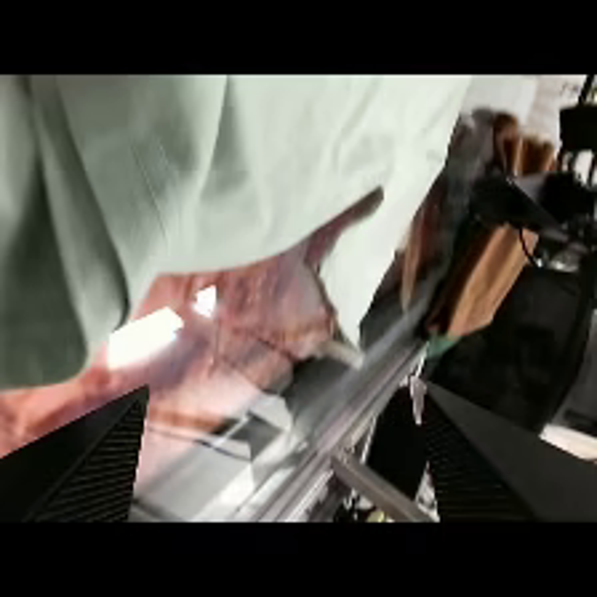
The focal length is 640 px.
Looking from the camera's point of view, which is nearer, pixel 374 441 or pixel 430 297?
pixel 374 441

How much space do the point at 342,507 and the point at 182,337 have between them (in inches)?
20.71

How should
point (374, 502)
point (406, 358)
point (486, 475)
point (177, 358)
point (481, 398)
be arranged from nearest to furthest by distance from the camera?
1. point (486, 475)
2. point (177, 358)
3. point (374, 502)
4. point (406, 358)
5. point (481, 398)

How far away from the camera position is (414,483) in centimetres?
11.6

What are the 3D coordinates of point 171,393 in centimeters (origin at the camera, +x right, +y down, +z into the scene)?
(-5.7, 4.5, 34.1)

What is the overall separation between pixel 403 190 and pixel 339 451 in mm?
284

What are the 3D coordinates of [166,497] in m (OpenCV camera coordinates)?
(-0.065, 0.110, 0.373)

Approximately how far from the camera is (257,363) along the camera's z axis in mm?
423

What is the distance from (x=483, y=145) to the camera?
830 millimetres

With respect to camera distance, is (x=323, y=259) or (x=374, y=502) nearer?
(x=323, y=259)

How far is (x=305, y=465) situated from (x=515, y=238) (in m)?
0.505

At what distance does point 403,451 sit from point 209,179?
16.6 centimetres

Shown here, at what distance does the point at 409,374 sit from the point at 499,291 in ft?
0.726

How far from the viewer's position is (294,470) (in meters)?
0.575

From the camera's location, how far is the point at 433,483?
0.365 feet

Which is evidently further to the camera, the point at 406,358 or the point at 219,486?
the point at 406,358

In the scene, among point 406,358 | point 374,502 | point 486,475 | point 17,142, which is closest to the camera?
point 486,475

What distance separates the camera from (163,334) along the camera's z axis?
0.315 meters

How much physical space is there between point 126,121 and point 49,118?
2.9 cm

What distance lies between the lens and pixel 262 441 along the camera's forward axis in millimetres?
473

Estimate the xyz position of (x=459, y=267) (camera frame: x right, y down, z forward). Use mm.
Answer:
(254, -57, 896)

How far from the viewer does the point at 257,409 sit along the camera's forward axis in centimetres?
44.7

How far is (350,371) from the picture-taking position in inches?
24.84
